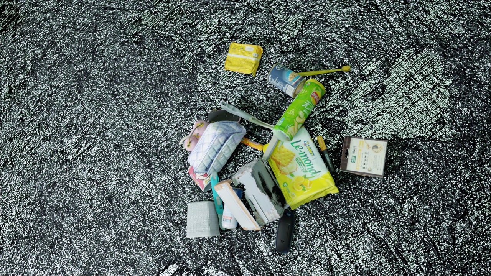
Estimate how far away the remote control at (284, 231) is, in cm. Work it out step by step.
Edges: (288, 209), (282, 253)
Actual span across the line of sight ≈ 14.2 cm
Span in the image = sqrt((288 - 282)^2 + (253 - 209)^2) = 44 px
Focal length ≈ 350 px
Depth = focal length * actual span / span in the image = 350 * 14.2 / 44 = 113.0 cm
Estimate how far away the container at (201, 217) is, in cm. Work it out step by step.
Edges: (202, 201), (202, 237)
Actual span across the line of sight ≈ 12.0 cm
Span in the image = 237 - 201 = 36 px
Depth = focal length * actual span / span in the image = 350 * 12.0 / 36 = 116.7 cm
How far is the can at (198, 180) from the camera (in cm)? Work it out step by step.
Edges: (190, 165), (210, 189)
Actual span across the line of sight ≈ 10.7 cm
Span in the image = sqrt((210 - 190)^2 + (189 - 165)^2) = 31 px
Depth = focal length * actual span / span in the image = 350 * 10.7 / 31 = 120.8 cm
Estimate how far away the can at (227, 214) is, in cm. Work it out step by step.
Edges: (235, 188), (228, 229)
Actual span across the line of sight ≈ 13.9 cm
Span in the image = sqrt((235 - 228)^2 + (229 - 188)^2) = 42 px
Depth = focal length * actual span / span in the image = 350 * 13.9 / 42 = 115.8 cm
